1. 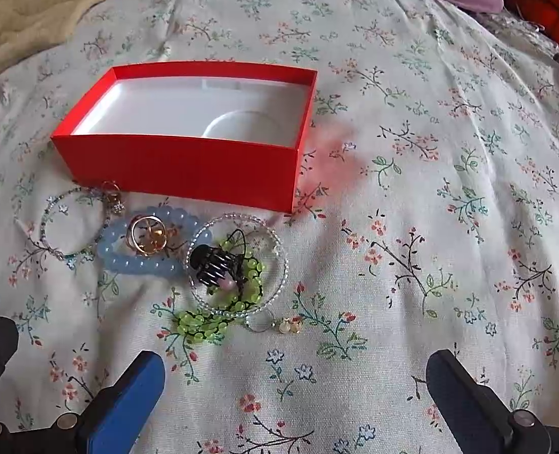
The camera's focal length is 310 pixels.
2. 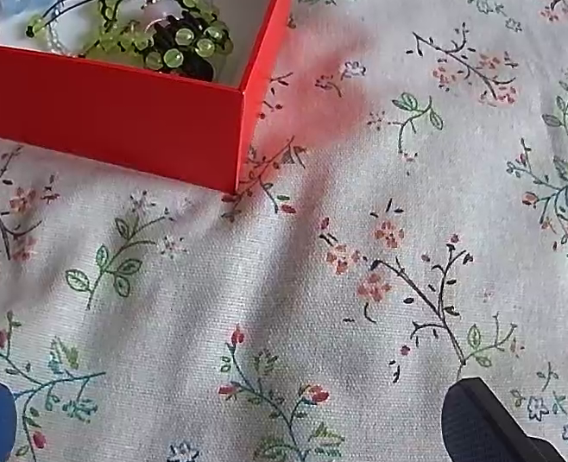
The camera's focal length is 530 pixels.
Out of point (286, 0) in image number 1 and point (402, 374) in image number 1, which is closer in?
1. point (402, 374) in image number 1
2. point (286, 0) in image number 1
1
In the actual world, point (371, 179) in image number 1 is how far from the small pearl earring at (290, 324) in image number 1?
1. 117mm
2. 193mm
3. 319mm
1
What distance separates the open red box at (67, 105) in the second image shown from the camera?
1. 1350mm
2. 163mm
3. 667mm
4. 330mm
2
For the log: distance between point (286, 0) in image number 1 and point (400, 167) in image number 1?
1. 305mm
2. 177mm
1
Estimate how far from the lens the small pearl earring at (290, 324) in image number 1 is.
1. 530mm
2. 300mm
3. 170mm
3
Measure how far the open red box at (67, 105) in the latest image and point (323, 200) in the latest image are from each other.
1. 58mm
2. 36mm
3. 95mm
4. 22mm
3
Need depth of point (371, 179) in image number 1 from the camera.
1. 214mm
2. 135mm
1
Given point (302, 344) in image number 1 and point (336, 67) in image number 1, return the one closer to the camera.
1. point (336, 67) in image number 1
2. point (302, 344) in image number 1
2
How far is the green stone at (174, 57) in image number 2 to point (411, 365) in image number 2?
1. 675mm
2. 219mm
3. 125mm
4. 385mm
3
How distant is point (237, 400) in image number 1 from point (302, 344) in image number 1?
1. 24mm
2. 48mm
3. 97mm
2
